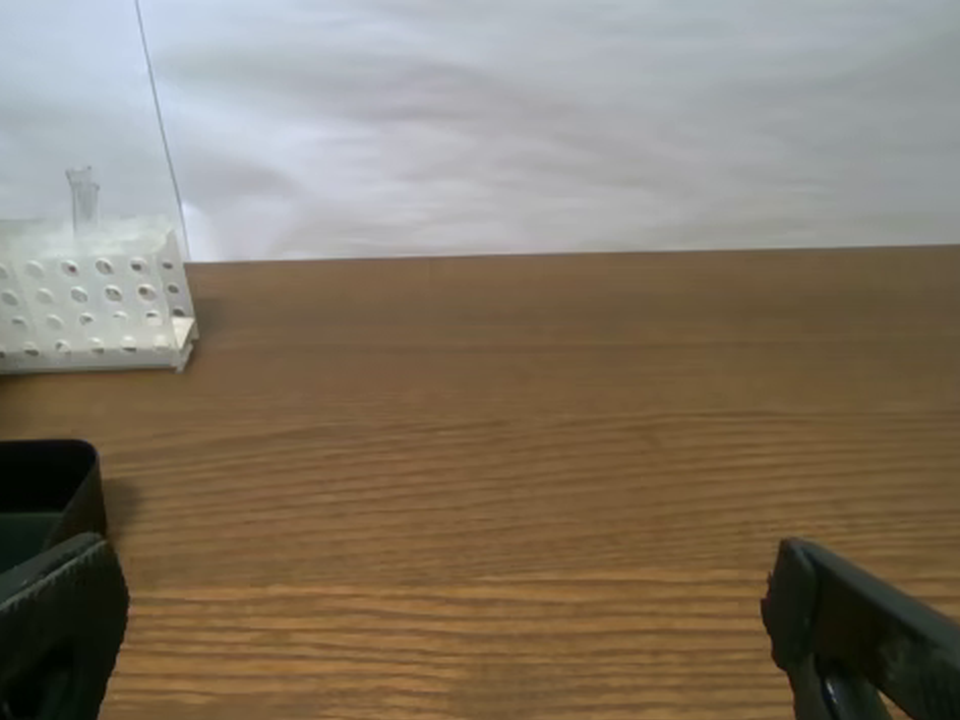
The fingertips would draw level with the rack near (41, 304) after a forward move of 33.6 cm.
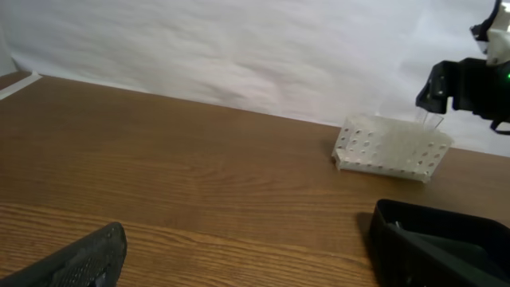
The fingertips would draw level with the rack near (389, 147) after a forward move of 35.3 cm.
